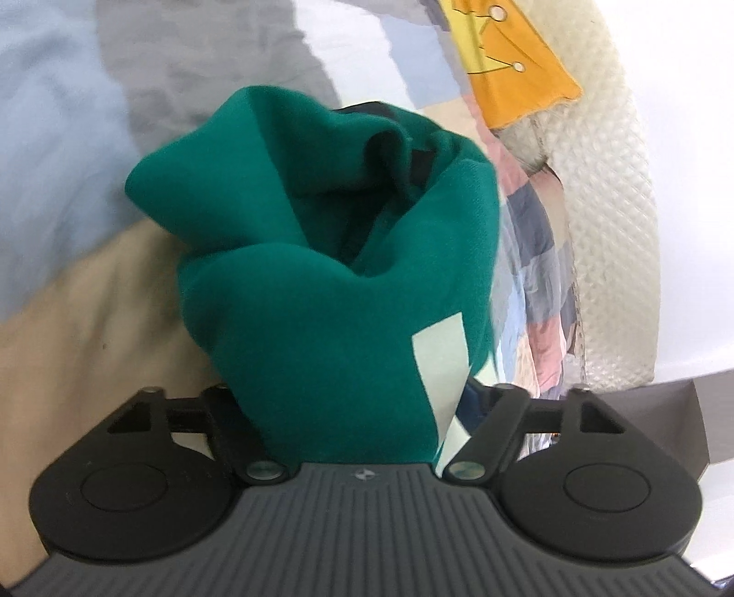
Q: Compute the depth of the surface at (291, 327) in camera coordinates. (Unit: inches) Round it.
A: Estimated at 3 inches.
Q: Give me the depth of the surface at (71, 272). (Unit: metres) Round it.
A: That's 0.09 metres.
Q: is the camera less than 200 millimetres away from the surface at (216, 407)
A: Yes
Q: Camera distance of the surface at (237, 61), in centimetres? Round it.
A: That's 17 centimetres.
